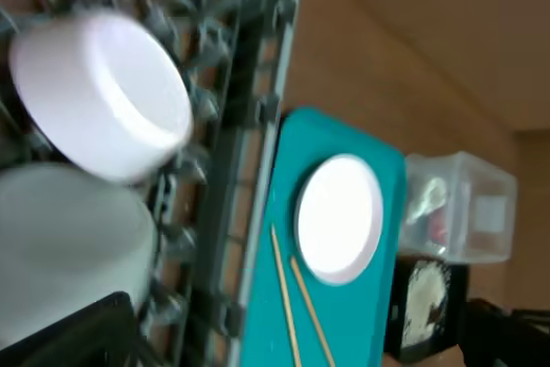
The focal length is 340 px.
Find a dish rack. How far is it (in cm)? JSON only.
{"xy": [226, 37], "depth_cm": 36.2}
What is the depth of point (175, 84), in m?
0.247
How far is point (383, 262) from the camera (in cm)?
60.5
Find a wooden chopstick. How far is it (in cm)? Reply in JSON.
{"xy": [275, 242], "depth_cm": 43.6}
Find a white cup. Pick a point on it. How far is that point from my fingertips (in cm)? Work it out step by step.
Where the fingertips would meet: pixel (295, 310), depth ≈ 9.5 cm
White cup: pixel (99, 82), depth ≈ 19.5 cm
Forward = object depth - fingertip depth = 19.5 - 9.5 = 10.0 cm
Right of the fingertips ≈ -11.4 cm
Down from the fingertips ≈ -9.6 cm
Straight-line distance = sqrt(forward^2 + right^2 + down^2) = sqrt(10.0^2 + (-11.4)^2 + (-9.6)^2) = 17.9 cm
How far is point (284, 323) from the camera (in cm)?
45.5
